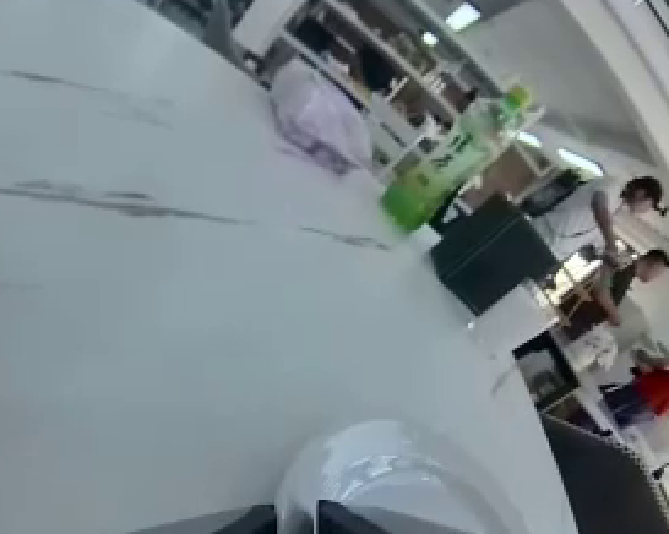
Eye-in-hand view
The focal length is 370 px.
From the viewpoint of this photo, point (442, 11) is 4344 mm away.
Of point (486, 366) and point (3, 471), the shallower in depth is point (3, 471).
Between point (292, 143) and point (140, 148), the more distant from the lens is point (292, 143).
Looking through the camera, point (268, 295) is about 185 mm away.
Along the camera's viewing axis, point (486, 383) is 327 mm out.
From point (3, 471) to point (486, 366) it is 381 mm.
